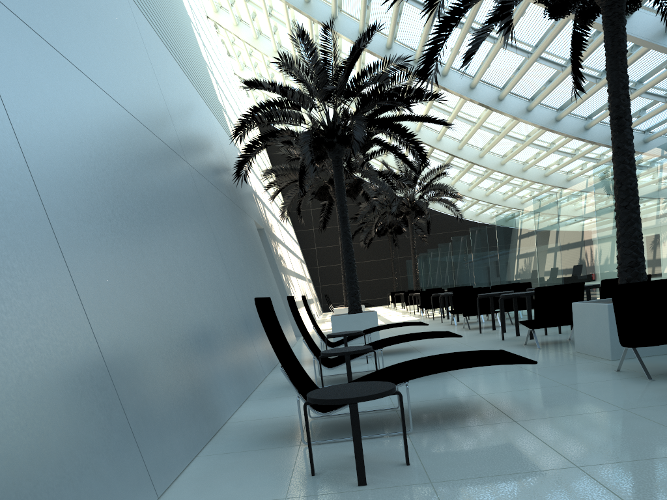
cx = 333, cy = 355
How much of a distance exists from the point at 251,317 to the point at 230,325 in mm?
1842

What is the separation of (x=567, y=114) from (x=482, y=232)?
186 inches

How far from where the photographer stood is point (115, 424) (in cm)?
323

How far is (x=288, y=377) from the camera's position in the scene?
425 centimetres

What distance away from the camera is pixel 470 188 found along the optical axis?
96.6 feet

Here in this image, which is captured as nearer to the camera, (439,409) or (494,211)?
(439,409)

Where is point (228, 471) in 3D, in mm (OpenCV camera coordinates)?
(-719, 789, 3879)

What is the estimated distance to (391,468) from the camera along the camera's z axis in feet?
11.6

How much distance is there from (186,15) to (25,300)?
1557cm

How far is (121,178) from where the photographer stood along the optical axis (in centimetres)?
487

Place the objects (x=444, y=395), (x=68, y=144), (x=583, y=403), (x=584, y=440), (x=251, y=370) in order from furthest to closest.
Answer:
(x=251, y=370) → (x=444, y=395) → (x=583, y=403) → (x=68, y=144) → (x=584, y=440)

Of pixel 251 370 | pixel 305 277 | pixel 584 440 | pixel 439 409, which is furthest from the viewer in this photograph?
pixel 305 277

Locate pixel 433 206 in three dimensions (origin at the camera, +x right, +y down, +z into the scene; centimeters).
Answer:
(633, -944, 3597)

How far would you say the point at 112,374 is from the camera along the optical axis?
340 centimetres

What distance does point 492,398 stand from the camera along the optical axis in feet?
17.0

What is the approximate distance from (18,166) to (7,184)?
240 mm

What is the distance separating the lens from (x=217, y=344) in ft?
20.4

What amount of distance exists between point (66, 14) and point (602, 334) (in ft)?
20.7

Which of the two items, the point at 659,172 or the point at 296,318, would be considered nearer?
the point at 296,318

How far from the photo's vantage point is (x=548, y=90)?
16.0 m

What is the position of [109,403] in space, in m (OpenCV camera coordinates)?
(-1.28, 0.27, 3.24)

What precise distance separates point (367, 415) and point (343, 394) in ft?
5.78
